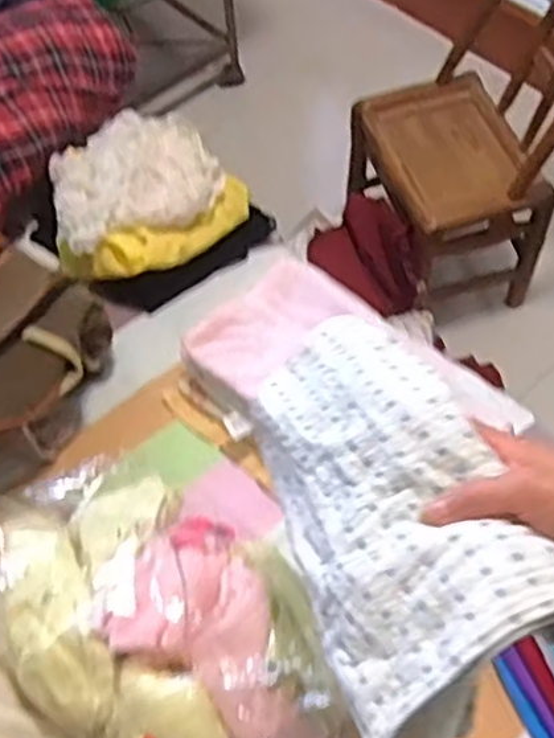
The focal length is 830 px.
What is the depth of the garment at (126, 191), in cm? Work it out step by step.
Endpoints: (56, 221), (225, 172)
Actual size ~ 26.0 cm
Size in pixels = sqrt((225 - 56)**2 + (221 - 172)**2) = 176 px
Distance = focal length * actual size / size in pixels = 830 * 26.0 / 176 = 122.6 cm
